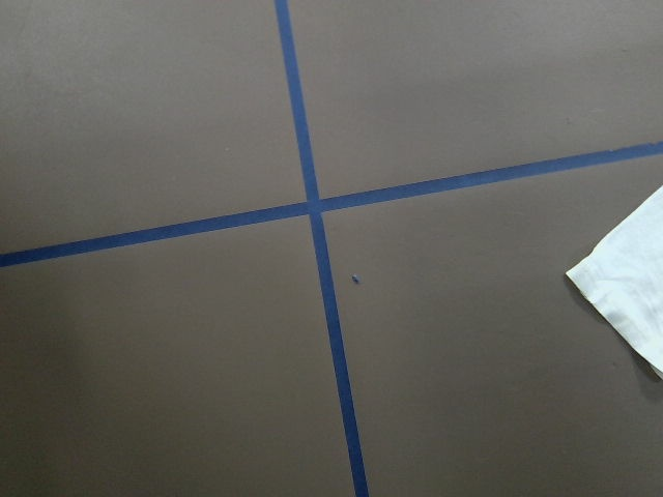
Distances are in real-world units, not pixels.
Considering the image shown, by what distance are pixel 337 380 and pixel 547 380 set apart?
16.0 cm

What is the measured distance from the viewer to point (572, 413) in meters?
0.364

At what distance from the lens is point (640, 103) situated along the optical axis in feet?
1.214

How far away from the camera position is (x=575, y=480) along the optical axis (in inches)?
14.27

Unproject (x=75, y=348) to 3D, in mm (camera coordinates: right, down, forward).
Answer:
(-200, 76, 375)

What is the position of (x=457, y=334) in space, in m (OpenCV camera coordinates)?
(0.096, 0.064, 0.368)

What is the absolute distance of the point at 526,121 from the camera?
37.2 cm

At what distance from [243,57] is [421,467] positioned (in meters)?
0.345

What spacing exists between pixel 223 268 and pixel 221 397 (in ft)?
0.324

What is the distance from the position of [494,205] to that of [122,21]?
0.327 metres

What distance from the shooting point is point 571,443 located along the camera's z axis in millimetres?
363

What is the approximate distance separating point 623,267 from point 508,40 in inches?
7.70

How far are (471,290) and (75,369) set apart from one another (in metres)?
0.313

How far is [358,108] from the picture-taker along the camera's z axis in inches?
14.78

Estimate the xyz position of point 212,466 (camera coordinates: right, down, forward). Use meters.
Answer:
(-0.091, 0.165, 0.369)

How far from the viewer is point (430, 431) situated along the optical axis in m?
0.367

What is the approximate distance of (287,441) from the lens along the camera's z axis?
369 millimetres

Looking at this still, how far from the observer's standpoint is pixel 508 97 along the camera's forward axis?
0.373 metres
